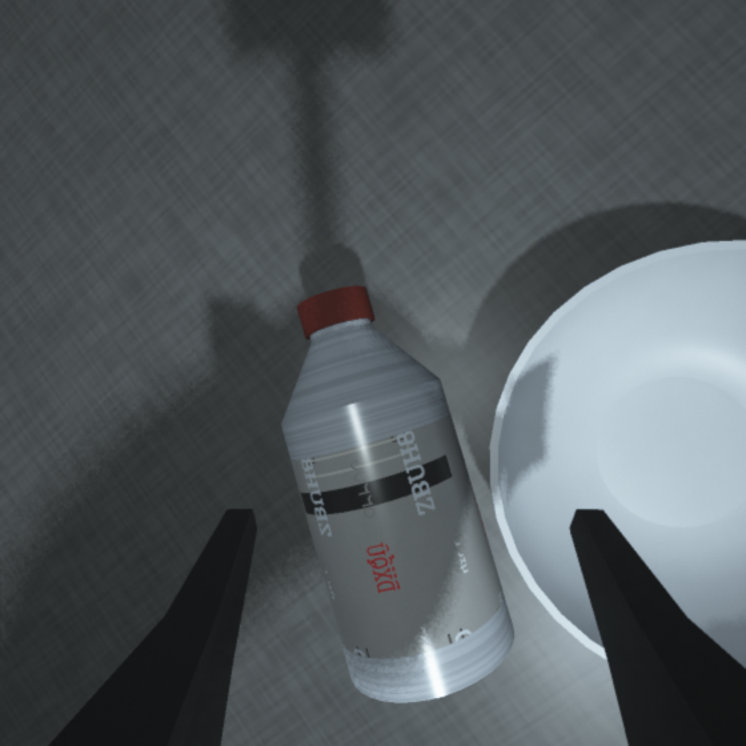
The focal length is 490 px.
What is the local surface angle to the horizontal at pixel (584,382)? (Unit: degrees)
33 deg
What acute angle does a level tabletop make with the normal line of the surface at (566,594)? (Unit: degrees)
26 deg
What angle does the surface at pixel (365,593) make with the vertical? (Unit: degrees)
73 deg
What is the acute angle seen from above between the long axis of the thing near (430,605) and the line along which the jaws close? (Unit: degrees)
74 deg
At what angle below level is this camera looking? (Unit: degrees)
79 deg
